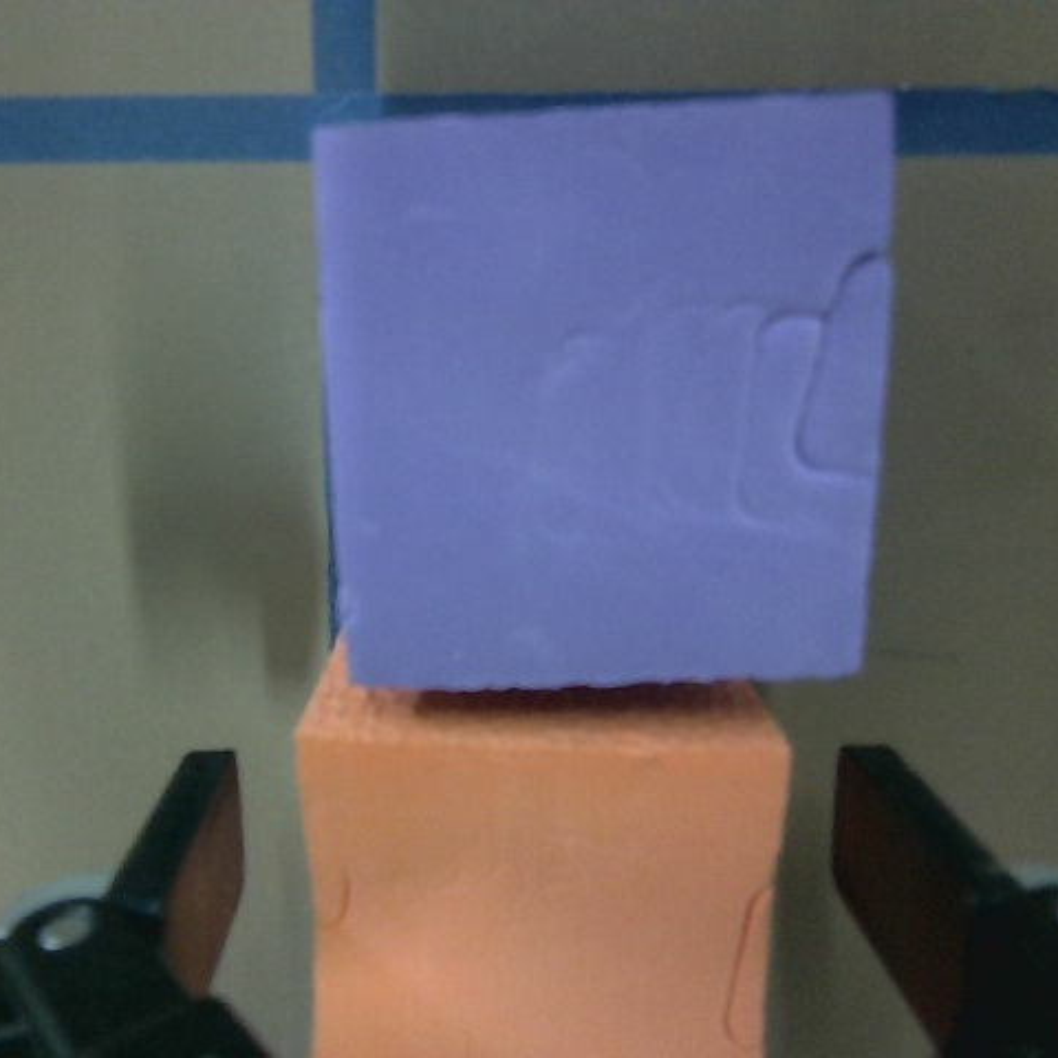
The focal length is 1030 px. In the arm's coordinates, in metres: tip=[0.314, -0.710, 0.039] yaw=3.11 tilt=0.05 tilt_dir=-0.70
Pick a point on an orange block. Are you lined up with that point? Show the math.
Orange block: pixel (545, 882)
Where the gripper would land: (537, 775)
Error right in the picture ≈ 0.001 m
Error up in the picture ≈ 0.001 m
Picture right, in the arm's axes = (cos(yaw), sin(yaw)) = (cos(3.11), sin(3.11)) = (-1.000, 0.032)
Picture up, in the arm's axes = (-sin(yaw), cos(yaw)) = (-0.032, -1.000)
Move = error right * picture right + error up * picture up = 0.001 * (-1.000, 0.032) + 0.001 * (-0.032, -1.000) = (-0.001, -0.001) m
Target = tip + move = (0.314, -0.710) + (-0.001, -0.001) = (0.313, -0.711) m
Length of the move = sqrt((-0.001)^2 + (-0.001)^2) = 0.001 m
Lined up (within 0.02 m)? 0.001 < 0.02, so yes
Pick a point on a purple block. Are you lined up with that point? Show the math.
Purple block: pixel (611, 397)
Where the gripper would land: (537, 775)
Error right in the picture ≈ 0.007 m
Error up in the picture ≈ 0.060 m
Picture right, in the arm's axes = (cos(yaw), sin(yaw)) = (cos(3.11), sin(3.11)) = (-1.000, 0.032)
Picture up, in the arm's axes = (-sin(yaw), cos(yaw)) = (-0.032, -1.000)
Move = error right * picture right + error up * picture up = 0.007 * (-1.000, 0.032) + 0.060 * (-0.032, -1.000) = (-0.009, -0.060) m
Target = tip + move = (0.314, -0.710) + (-0.009, -0.060) = (0.305, -0.770) m
Length of the move = sqrt((-0.009)^2 + (-0.060)^2) = 0.061 m
Lined up (within 0.02 m)? 0.061 >= 0.02, so no
